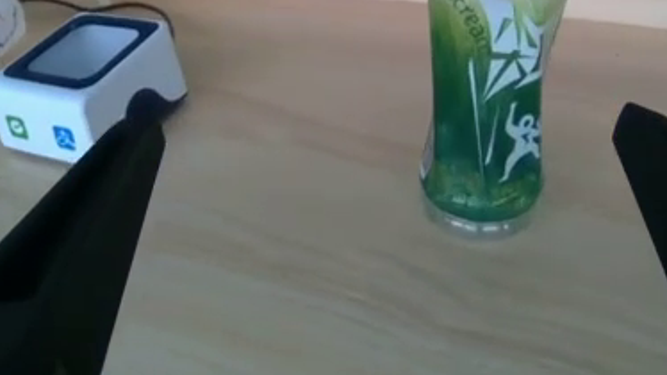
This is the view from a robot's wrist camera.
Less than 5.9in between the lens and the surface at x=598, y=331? nope
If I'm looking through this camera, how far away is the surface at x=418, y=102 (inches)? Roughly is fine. 18in
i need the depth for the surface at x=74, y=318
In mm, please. 84mm
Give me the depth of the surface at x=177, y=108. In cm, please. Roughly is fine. 48cm
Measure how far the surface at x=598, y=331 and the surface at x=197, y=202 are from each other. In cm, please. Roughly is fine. 25cm
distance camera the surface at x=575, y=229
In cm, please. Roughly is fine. 34cm
